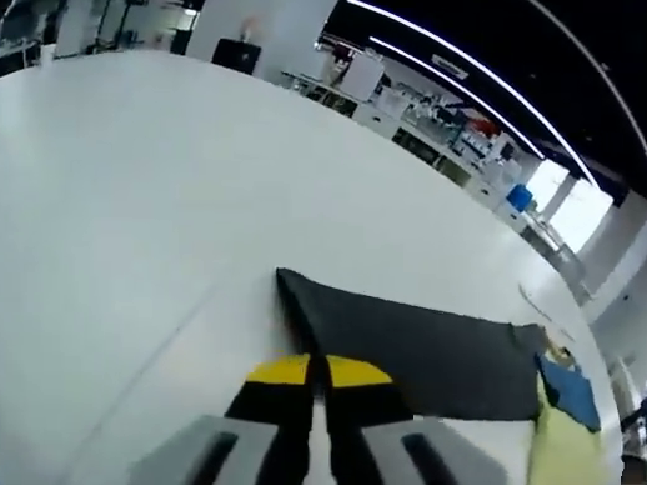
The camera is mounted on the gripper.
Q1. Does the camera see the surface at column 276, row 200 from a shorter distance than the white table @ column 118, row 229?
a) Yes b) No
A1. b) No

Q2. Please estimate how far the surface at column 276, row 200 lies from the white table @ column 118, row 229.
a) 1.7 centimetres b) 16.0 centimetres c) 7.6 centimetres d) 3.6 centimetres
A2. b) 16.0 centimetres

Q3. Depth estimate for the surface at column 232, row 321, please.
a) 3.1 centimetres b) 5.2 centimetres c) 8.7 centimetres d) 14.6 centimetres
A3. d) 14.6 centimetres

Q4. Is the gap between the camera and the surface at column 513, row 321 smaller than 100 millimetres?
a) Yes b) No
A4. b) No

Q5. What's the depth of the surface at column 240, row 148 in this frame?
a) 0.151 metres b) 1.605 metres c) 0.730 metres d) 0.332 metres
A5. d) 0.332 metres

